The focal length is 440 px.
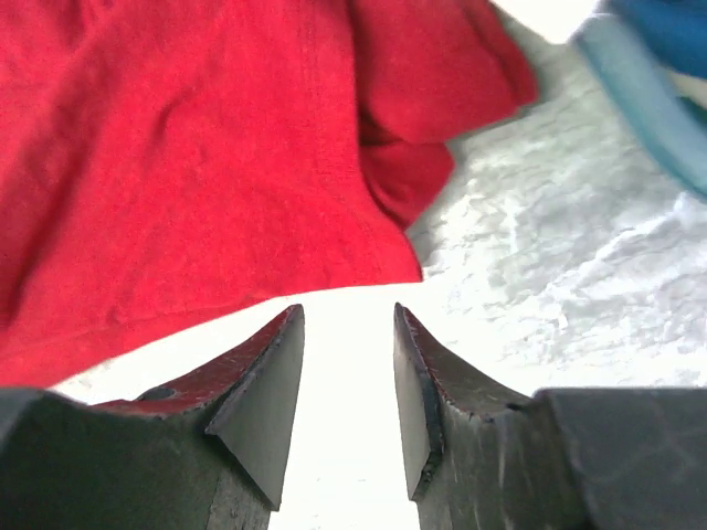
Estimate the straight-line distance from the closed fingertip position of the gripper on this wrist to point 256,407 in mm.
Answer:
66

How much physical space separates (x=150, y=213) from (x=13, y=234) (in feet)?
0.286

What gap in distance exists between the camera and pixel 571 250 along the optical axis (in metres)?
0.226

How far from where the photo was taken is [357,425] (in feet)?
0.908

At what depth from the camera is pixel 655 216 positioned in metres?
0.214

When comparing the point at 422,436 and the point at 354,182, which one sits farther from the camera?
the point at 354,182

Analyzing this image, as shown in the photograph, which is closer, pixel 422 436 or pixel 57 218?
pixel 422 436

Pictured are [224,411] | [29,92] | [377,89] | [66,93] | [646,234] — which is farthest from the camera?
[29,92]

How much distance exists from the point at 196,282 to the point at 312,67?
149 mm

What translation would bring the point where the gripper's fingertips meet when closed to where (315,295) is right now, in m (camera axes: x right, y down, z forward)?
(-0.023, 0.001, 0.115)

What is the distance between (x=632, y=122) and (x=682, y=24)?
1.15 inches

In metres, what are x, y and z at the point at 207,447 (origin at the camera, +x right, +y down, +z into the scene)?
(-0.022, 0.026, 0.060)

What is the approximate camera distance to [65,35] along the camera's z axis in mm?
255

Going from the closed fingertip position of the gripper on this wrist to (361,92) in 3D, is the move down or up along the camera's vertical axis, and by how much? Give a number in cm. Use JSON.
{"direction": "up", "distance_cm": 9.5}

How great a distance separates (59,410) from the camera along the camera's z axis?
0.037 meters

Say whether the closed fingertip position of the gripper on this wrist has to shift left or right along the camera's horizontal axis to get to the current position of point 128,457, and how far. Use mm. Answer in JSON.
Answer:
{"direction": "left", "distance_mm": 20}

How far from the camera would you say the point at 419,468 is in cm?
7.8

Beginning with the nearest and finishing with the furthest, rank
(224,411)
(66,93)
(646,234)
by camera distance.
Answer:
(224,411) < (646,234) < (66,93)

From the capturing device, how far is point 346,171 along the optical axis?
19.8cm

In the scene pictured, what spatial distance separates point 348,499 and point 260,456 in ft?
0.771

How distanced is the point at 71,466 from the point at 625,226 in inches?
9.56

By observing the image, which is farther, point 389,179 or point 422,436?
point 389,179

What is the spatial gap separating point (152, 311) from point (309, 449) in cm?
13.8

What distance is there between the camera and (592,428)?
31mm

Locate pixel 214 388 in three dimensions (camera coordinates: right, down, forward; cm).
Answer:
(-2.7, 2.3, 8.0)

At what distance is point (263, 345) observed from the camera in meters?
0.106

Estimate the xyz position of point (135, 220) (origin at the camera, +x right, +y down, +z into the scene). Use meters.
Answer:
(-0.146, -0.027, 0.277)
